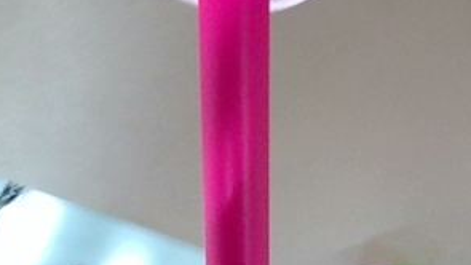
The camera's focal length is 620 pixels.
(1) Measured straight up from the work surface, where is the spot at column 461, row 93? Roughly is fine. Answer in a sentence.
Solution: It's 0 centimeters up.
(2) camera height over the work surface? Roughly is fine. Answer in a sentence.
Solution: It's 24 centimeters up.
